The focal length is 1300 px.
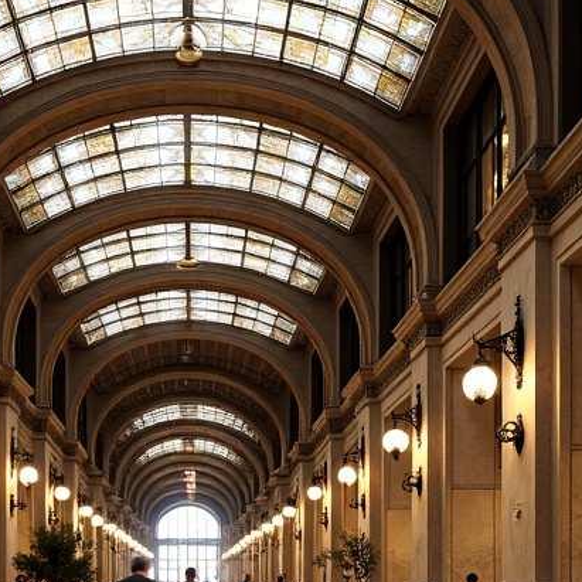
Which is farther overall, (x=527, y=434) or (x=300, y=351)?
(x=300, y=351)

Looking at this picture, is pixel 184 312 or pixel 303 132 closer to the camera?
pixel 303 132

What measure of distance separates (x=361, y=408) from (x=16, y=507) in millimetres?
7867

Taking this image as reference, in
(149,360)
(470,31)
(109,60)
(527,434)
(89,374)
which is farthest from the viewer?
(149,360)

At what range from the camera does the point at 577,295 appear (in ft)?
47.8

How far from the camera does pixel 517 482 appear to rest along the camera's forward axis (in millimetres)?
15227

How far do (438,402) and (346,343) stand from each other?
1366 centimetres

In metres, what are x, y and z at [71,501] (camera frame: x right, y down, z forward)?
(-6.65, 6.39, 38.70)

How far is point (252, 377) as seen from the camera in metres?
48.7

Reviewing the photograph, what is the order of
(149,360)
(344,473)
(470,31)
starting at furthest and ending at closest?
(149,360) → (344,473) → (470,31)

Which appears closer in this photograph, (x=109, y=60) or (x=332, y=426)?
(x=109, y=60)

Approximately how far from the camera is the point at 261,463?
63.8 m

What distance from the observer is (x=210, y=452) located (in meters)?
72.7

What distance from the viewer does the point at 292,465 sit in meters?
43.1

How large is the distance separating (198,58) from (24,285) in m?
8.40

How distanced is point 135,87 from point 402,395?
7.38 m

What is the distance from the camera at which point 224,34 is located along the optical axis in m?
23.0

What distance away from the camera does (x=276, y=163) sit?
28.2 m

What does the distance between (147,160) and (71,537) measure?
8.41 meters

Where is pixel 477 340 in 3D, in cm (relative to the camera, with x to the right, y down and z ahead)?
(247, 67, 1753)

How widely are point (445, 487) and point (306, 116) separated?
24.7 feet

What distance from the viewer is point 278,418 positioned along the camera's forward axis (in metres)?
47.9

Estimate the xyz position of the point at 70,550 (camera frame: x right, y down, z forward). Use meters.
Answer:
(-4.59, 5.39, 26.49)
